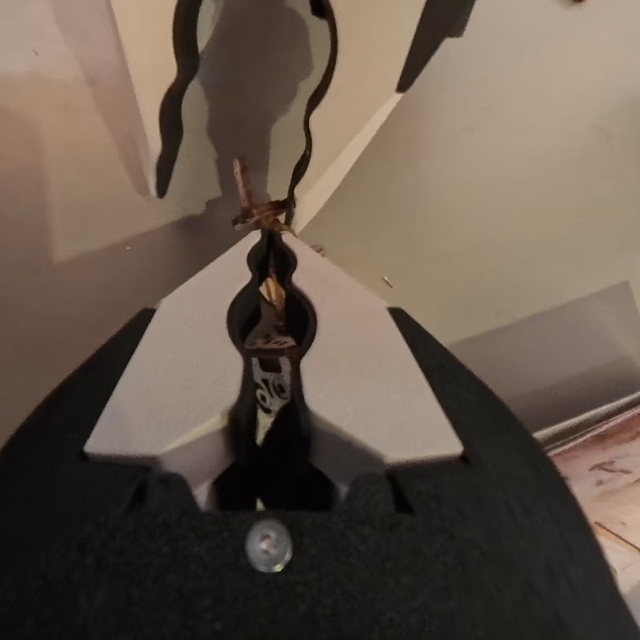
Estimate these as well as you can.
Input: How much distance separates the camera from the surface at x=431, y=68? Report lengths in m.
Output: Estimated at 0.193 meters.
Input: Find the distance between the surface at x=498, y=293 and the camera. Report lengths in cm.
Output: Roughly 22.6 centimeters.
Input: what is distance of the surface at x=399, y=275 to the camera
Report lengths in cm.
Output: 20.3 centimeters from the camera.
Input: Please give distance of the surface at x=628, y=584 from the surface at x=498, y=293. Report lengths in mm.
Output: Straight line: 125 millimeters.
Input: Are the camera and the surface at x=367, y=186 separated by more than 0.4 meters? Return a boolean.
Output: False
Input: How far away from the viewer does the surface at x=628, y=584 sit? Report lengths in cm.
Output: 15.1 centimeters.
